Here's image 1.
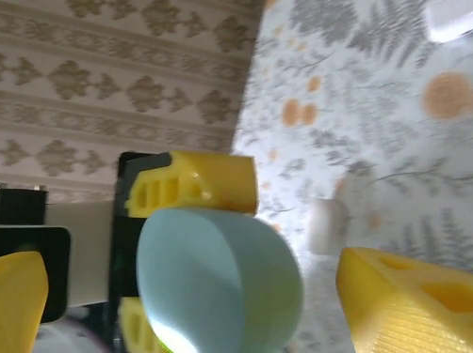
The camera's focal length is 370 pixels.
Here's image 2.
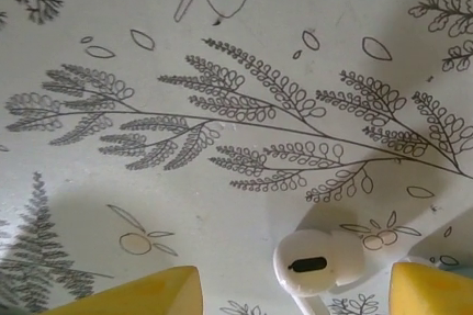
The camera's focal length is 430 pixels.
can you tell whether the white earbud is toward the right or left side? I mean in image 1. Right
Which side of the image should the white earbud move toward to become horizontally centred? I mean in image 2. Left
